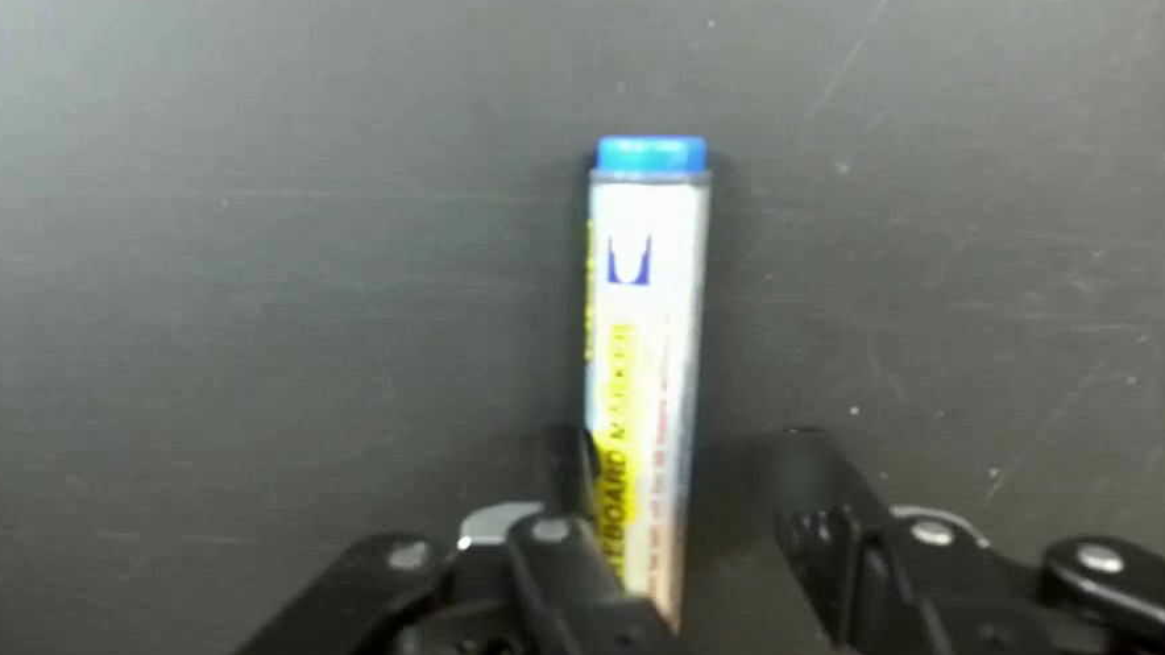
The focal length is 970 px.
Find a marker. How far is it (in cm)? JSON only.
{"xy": [642, 299], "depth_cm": 14.9}
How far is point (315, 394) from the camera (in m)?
0.173
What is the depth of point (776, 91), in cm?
15.9
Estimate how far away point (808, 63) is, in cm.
15.8
